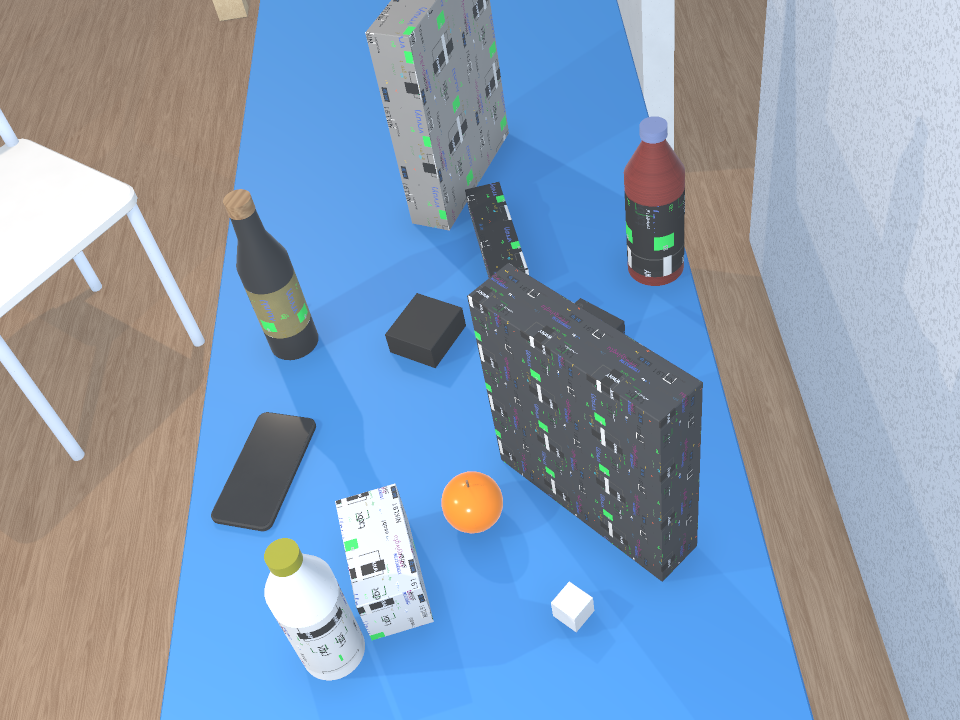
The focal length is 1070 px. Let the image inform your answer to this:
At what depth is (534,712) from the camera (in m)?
0.964

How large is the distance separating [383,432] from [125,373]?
148.9 cm

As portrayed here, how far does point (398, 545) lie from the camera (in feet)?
3.335

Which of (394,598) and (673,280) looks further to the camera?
(673,280)

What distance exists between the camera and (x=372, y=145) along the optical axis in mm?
1539

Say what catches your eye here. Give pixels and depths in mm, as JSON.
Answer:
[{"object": "box", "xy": [383, 562], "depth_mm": 1007}]

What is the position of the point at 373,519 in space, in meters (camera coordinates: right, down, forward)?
(-0.104, 0.155, 1.039)

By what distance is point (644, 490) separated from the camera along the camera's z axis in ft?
3.063

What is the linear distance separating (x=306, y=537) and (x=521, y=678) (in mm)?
279

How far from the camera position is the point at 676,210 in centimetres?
120.3

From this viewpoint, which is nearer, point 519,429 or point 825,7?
point 519,429

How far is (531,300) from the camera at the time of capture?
94.1 cm

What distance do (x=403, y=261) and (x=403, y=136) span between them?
0.163 m

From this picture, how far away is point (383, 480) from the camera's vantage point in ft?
3.784

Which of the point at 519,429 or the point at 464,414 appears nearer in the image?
the point at 519,429

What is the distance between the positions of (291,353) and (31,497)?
50.95 inches

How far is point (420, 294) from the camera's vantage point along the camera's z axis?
50.47 inches

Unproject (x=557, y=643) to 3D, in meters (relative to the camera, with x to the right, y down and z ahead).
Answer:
(0.073, 0.267, 1.005)
